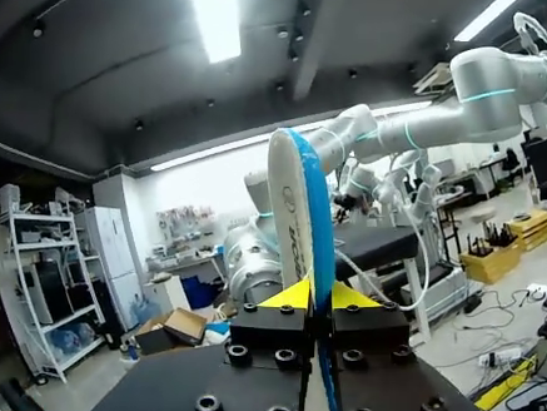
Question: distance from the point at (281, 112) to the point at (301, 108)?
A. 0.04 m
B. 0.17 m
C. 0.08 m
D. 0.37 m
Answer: D

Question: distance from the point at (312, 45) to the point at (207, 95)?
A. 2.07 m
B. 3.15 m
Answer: A

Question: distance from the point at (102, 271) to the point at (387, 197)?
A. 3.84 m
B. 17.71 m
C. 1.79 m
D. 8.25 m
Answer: A

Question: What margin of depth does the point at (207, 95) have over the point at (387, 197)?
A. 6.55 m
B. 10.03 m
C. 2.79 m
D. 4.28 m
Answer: C

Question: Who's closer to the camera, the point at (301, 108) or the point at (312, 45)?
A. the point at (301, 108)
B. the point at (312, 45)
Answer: B

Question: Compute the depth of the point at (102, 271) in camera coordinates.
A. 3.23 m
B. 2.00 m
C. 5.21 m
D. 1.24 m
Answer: A

